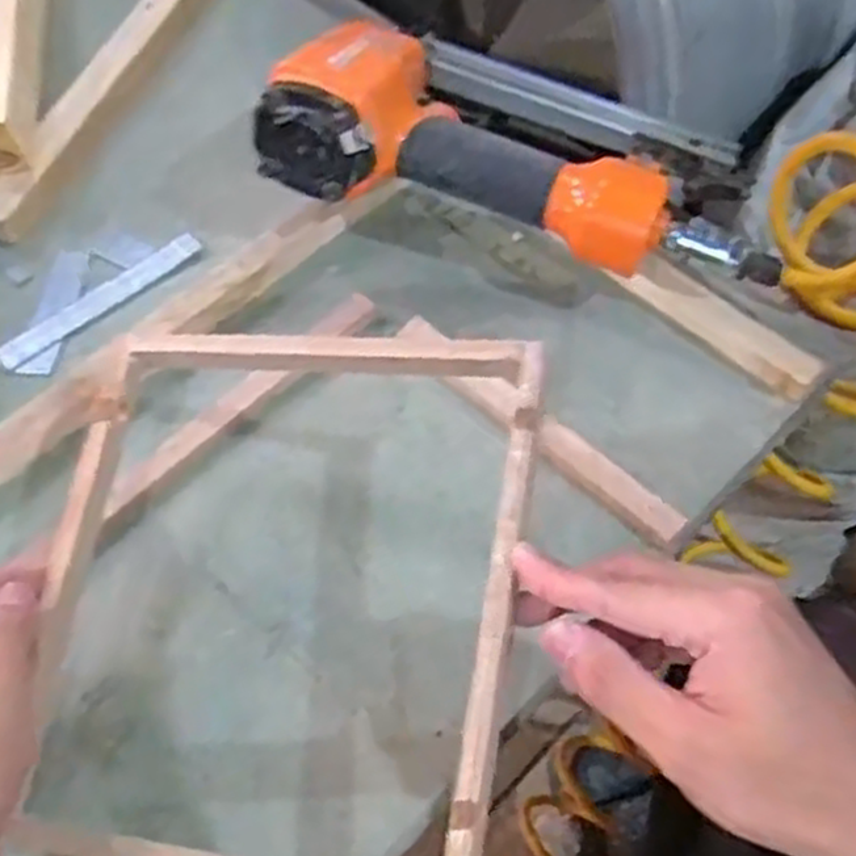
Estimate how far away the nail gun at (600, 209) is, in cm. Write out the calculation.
Edges: (251, 130), (780, 259)
True size ≈ 28.2 cm
Size in the image = √((780 − 251)² + (259 − 130)²) = 545 px
Focal length ≈ 990 px
Depth = focal length × true size / size in the image = 990 × 28.2 / 545 = 51.2 cm
